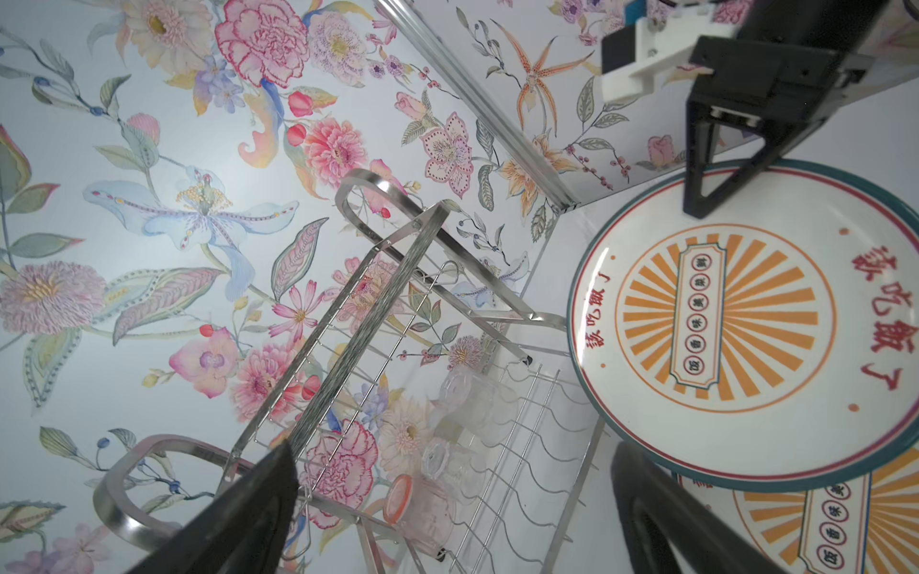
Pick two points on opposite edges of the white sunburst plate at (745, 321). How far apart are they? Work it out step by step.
Physical size: about 17.9 cm
Opposite edges: (743, 188), (743, 489)
Apparent size = 489 - 188 = 301 px
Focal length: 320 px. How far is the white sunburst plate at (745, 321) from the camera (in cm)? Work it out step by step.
Depth = focal length * physical size / apparent size = 320 * 17.9 / 301 = 19.0 cm
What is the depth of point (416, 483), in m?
0.433
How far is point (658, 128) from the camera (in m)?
0.620
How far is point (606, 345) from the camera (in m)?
0.277
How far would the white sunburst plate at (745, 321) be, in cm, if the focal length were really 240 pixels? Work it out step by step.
Depth = focal length * physical size / apparent size = 240 * 17.9 / 301 = 14.3 cm
